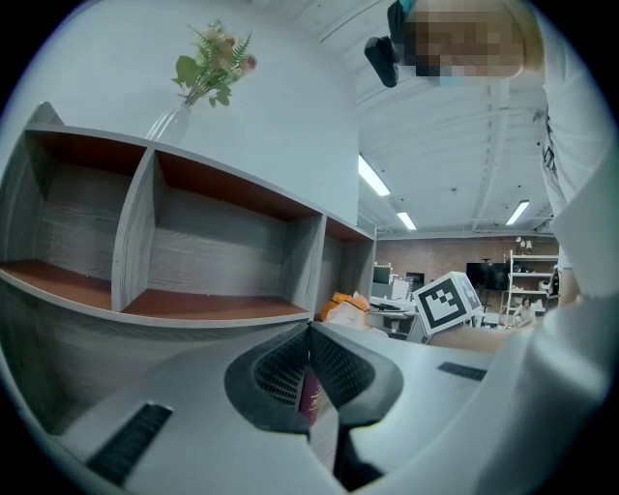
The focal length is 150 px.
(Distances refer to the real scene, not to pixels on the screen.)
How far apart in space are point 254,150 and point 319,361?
0.454 meters

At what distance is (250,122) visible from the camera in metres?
0.319

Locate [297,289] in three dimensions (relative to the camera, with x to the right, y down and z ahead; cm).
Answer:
(-2.9, 9.1, 32.1)

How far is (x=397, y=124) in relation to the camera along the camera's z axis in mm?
1338

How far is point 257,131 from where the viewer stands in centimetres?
33.6

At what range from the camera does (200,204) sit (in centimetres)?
25.7

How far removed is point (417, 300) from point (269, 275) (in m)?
0.321

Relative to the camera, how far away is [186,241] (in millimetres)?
242

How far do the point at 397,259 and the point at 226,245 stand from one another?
18.562ft

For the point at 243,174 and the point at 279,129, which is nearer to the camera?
the point at 243,174

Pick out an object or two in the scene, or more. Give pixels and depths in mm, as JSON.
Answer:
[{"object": "pack", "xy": [341, 307], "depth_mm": 300}]

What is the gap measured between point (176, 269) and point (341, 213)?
1.845 ft

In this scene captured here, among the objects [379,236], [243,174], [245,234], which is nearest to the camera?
[243,174]

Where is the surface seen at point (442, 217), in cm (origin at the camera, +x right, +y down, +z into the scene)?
(386.8, -95.1, 336.4)

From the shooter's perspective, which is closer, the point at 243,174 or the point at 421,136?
the point at 243,174

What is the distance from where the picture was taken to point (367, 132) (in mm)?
1593

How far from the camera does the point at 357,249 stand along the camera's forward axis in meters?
0.520

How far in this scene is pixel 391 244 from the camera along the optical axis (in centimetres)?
508.4
